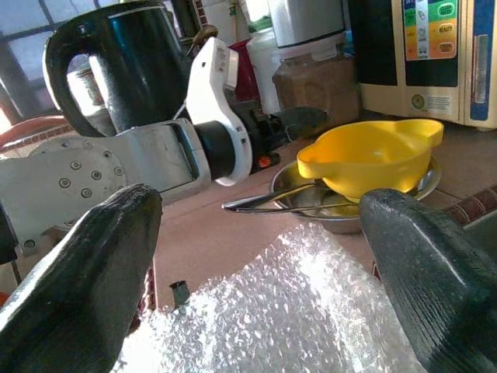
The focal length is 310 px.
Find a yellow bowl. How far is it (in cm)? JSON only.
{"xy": [361, 157], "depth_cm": 35.3}
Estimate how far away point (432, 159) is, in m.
0.303
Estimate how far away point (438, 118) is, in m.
0.391
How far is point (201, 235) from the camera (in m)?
0.359
